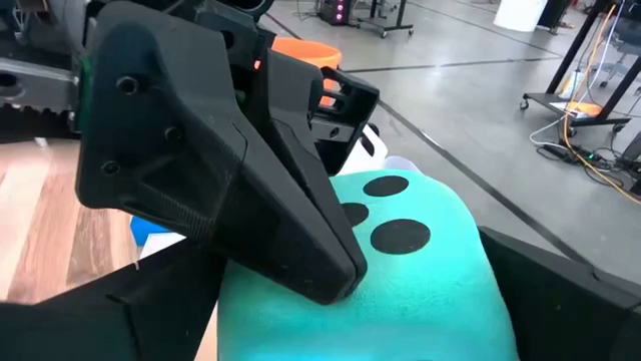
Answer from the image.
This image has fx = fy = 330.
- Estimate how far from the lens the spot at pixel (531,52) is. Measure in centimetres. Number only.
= 451.6
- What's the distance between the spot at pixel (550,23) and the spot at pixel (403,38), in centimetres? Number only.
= 266.3
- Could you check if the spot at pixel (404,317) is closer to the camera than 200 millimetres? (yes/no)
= Yes
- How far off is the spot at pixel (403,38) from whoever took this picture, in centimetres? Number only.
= 462.8
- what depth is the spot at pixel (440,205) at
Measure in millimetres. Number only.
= 101
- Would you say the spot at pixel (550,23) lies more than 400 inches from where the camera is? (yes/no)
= No
